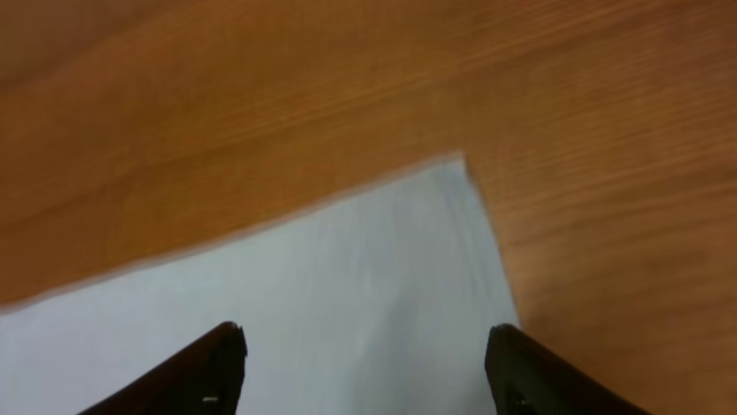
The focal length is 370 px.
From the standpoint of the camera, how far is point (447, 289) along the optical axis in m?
0.17

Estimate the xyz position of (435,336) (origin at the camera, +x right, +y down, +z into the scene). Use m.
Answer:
(0.032, 0.058, 0.167)

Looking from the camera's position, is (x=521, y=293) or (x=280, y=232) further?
(x=280, y=232)

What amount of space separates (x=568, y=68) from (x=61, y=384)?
340mm

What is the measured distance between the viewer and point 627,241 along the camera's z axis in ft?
0.51

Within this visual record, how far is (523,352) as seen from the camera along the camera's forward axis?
7.5 centimetres

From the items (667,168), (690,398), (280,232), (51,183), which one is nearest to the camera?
(690,398)

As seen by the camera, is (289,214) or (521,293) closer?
(521,293)

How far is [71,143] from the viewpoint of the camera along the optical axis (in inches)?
11.69

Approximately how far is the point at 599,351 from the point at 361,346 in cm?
10.0

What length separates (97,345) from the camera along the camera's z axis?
0.23 m

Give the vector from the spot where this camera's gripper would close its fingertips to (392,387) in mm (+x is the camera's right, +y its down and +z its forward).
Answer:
(12, 46, 71)

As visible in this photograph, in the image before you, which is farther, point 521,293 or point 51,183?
point 51,183

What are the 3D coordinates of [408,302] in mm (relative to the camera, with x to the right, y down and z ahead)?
(20, 45, 175)

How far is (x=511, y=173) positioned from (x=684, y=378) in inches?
3.99

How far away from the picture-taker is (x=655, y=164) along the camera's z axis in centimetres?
16.1

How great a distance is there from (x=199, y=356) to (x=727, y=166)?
20.3 centimetres

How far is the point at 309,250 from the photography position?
200 mm

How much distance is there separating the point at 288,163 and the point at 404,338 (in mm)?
119

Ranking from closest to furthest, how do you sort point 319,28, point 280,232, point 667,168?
point 667,168 → point 280,232 → point 319,28

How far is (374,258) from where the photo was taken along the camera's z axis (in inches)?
7.37

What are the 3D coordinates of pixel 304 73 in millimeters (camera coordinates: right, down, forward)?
(-39, -86, 242)

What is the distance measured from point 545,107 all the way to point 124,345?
0.881 ft

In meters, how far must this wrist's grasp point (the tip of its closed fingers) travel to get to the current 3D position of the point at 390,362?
0.08

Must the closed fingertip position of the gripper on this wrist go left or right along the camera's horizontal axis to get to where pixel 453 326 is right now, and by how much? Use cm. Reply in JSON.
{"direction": "right", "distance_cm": 3.9}

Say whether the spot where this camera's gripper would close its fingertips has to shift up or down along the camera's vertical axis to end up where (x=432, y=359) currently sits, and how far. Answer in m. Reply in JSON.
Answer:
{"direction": "down", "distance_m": 0.033}

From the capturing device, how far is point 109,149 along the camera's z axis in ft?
0.92
